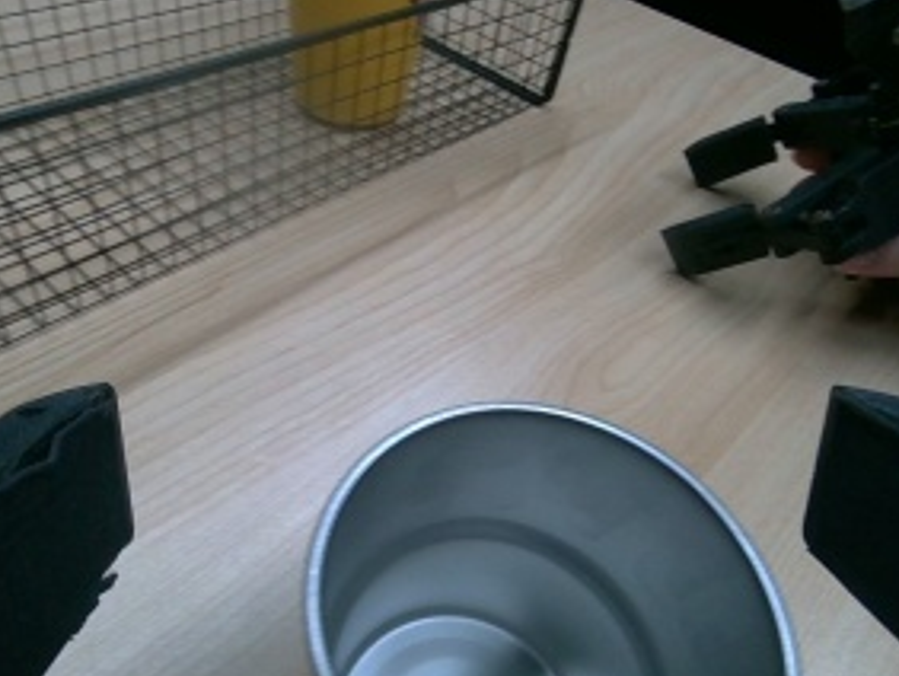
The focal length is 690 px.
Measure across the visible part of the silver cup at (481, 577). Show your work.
True size ≈ 7.7 cm
Edge pixels: (307, 577), (769, 577)
Apparent size = 769 − 307 = 462 px
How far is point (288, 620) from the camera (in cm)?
18.6
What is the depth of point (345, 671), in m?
0.17
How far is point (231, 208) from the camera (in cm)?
30.2
